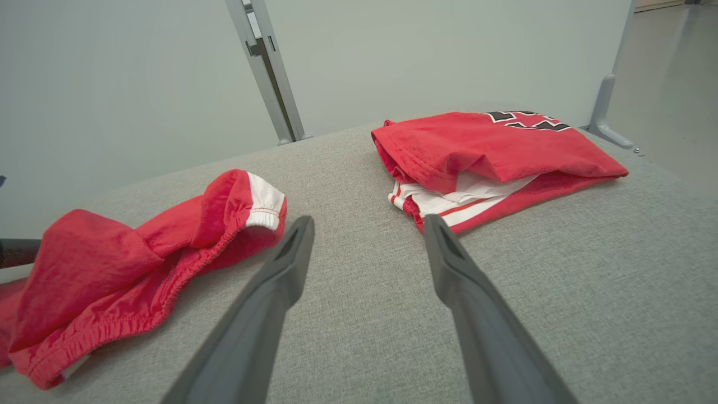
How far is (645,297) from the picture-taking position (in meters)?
0.17

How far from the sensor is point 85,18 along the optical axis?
59.1 centimetres

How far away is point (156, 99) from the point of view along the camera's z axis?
714 mm

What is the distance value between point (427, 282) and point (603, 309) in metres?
0.11

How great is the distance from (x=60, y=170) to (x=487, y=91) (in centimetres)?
128.1

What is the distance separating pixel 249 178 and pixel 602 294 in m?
0.27

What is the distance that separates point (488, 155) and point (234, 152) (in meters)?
0.76

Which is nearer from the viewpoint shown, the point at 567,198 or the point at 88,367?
the point at 88,367

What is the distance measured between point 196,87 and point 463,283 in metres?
0.85

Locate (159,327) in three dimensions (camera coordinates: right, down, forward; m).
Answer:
(-0.151, 0.095, 0.205)

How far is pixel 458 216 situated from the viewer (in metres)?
0.22

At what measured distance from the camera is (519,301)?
182mm

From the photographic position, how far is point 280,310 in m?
0.08

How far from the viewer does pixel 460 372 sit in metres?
0.16

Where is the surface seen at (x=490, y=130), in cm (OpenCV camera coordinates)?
(14.2, -7.7, 29.6)

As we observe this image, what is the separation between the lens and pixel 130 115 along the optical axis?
28.47 inches

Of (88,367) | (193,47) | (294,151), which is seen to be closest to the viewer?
(88,367)

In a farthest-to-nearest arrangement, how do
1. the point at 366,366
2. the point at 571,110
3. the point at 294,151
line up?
the point at 571,110
the point at 294,151
the point at 366,366

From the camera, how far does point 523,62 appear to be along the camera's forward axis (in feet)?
2.63

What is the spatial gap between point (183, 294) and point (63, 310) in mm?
79

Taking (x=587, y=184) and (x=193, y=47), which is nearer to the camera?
(x=587, y=184)

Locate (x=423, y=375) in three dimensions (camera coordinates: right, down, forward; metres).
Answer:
(0.038, 0.101, 0.160)

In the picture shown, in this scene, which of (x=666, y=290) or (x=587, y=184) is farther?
(x=587, y=184)
